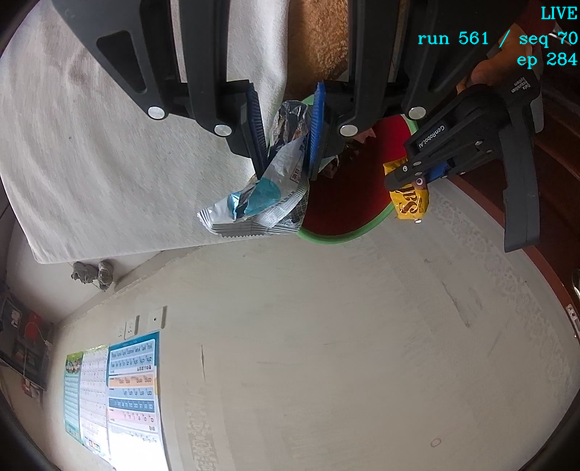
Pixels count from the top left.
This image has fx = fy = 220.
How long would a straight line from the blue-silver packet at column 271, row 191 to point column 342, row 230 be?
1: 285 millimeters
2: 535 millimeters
1
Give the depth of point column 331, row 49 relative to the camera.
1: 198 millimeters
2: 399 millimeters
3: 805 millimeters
1
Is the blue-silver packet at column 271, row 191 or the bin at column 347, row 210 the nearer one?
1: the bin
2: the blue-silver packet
2
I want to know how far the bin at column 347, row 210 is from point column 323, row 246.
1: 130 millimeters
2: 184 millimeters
2
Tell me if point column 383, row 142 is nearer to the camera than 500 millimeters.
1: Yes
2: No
1
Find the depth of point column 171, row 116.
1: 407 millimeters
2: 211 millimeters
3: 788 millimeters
2
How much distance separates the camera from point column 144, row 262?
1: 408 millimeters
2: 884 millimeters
2
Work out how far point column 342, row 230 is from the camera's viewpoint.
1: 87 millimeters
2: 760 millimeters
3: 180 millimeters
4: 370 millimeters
4
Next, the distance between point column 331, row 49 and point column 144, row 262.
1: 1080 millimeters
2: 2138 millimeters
1
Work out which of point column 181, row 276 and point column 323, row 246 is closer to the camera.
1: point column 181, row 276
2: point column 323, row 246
2
